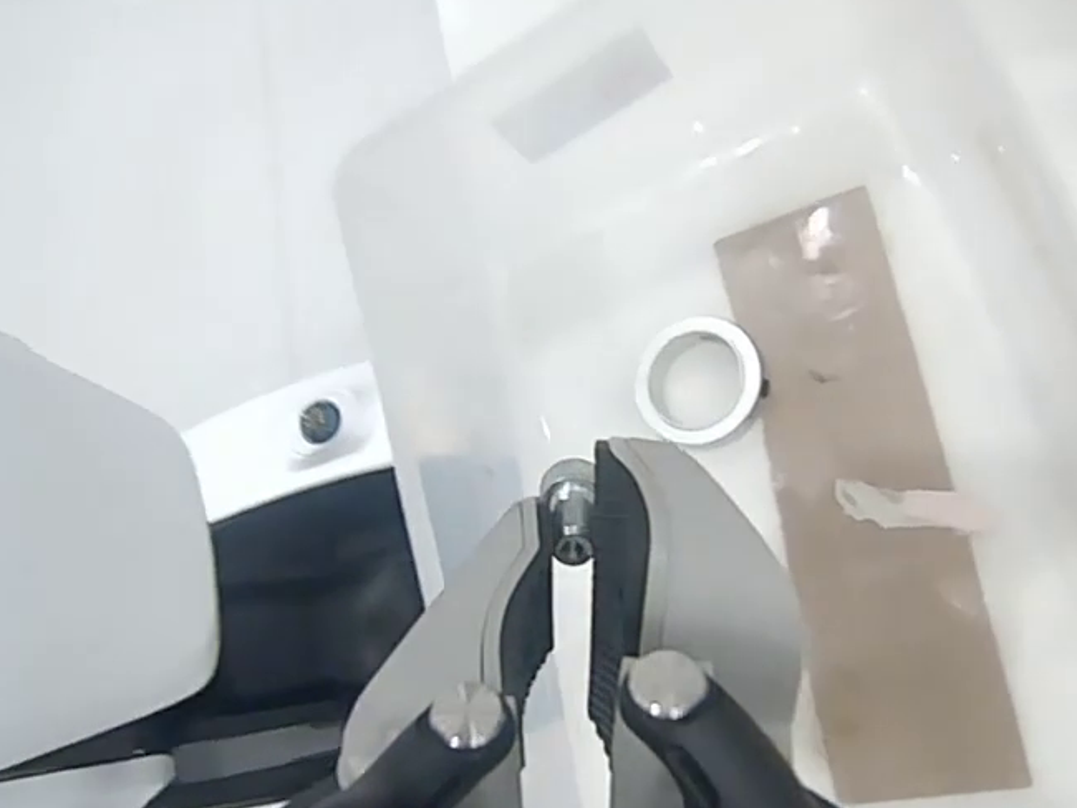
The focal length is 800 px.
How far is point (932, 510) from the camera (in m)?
0.27
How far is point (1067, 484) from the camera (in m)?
0.26
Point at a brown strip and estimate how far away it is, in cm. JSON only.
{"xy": [910, 682], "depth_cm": 26.8}
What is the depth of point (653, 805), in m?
0.09
